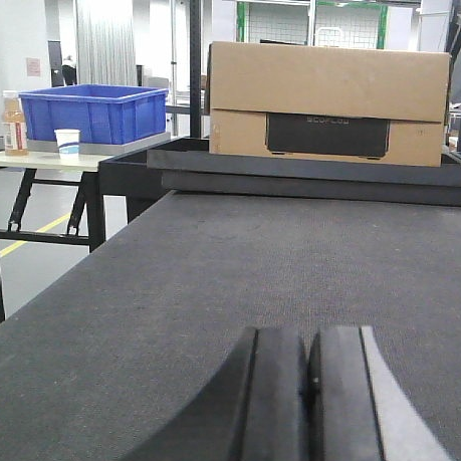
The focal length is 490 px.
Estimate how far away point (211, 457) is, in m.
0.07
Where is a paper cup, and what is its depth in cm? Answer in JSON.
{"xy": [66, 142], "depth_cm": 141.9}
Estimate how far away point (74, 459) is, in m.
0.31
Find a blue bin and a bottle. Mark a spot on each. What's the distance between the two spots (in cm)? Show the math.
Blue bin: pixel (89, 112), depth ≈ 148.6 cm
Bottle: pixel (14, 122), depth ≈ 141.5 cm
Offset in the image plane ≈ 18.8 cm
Depth offset = 148.6 - 141.5 = 7.1 cm
Straight-line distance = √(offset in the image plane² + depth offset²) = √(18.8² + 7.1²) = 20.1 cm
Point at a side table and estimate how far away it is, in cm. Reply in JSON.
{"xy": [38, 162], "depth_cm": 137.0}
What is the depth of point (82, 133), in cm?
150.1
